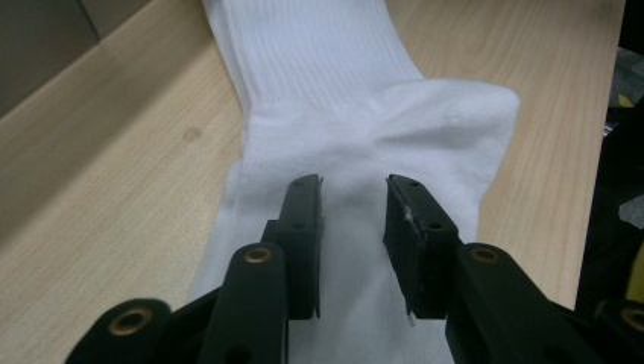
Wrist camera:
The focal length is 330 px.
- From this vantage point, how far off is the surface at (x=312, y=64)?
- about 13.2 cm
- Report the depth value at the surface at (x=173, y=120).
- about 12.2 cm
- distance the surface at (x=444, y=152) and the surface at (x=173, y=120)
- about 10.1 cm
